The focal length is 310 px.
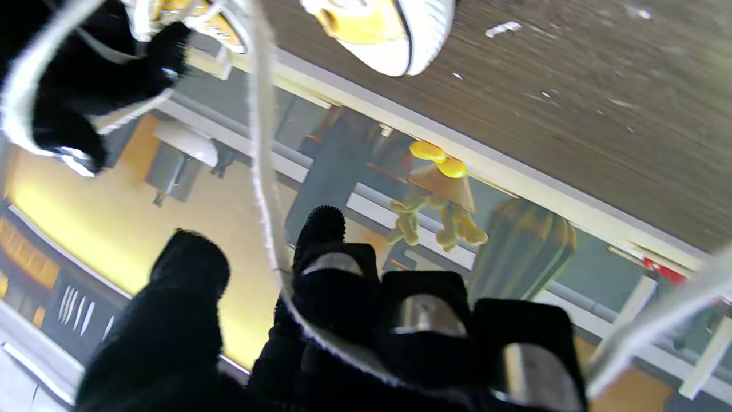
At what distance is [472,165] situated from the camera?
0.455 metres

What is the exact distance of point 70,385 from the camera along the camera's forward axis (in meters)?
0.655

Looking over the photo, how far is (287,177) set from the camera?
20.77 inches

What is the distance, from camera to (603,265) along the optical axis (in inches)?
17.02

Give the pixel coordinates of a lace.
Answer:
(263,171)

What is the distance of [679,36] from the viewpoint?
132 mm

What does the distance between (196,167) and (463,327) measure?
1.968 ft

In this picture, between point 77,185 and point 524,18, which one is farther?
point 77,185

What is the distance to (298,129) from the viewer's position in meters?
0.519

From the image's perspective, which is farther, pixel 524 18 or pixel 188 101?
pixel 188 101

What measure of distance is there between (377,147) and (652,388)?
1.781ft

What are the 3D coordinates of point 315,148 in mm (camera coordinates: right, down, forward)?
(-65, -121, 514)

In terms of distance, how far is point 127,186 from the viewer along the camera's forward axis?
1.959ft

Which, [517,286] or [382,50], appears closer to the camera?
[382,50]

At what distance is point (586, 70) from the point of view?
0.184 metres

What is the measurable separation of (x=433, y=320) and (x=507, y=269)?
45.1 centimetres

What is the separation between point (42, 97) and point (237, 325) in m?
0.502

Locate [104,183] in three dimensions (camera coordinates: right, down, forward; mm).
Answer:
(-489, -76, 607)
